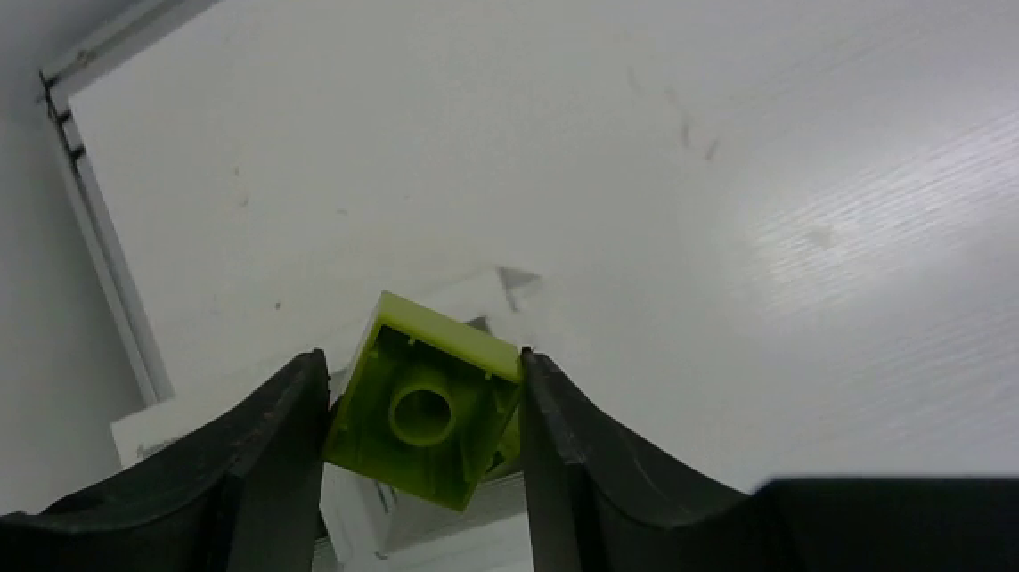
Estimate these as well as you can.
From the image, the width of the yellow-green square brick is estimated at 31mm.
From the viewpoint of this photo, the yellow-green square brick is 138mm away.
